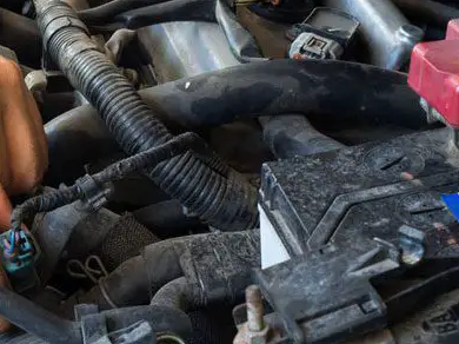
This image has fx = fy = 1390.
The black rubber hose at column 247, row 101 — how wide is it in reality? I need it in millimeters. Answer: Approximately 37 millimeters
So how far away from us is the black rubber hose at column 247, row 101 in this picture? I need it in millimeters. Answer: Approximately 1022 millimeters
